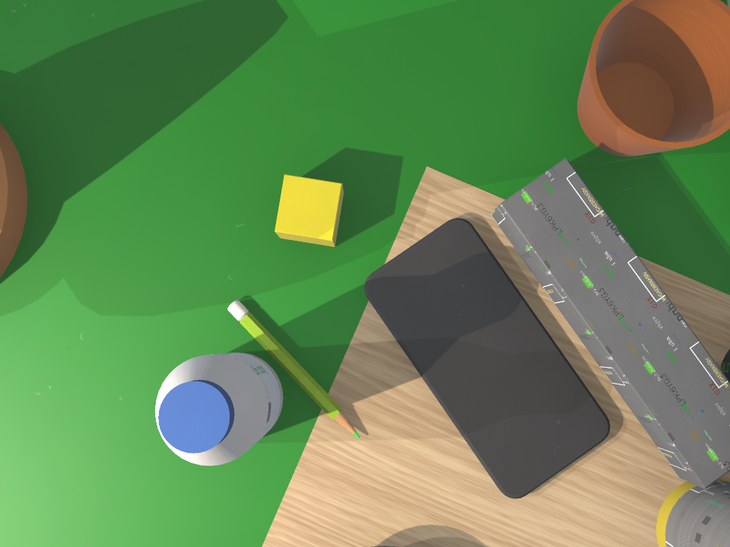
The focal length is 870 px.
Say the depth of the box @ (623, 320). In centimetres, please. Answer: 45.3 cm
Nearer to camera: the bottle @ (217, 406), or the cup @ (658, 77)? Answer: the bottle
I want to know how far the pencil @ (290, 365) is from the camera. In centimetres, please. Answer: 48.1 cm
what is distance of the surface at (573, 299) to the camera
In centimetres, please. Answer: 45.4 cm
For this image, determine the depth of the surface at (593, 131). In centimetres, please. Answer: 47.5 cm
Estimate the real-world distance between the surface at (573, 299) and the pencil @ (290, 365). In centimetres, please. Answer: 15.7 cm
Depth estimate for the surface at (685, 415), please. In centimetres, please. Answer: 44.9 cm
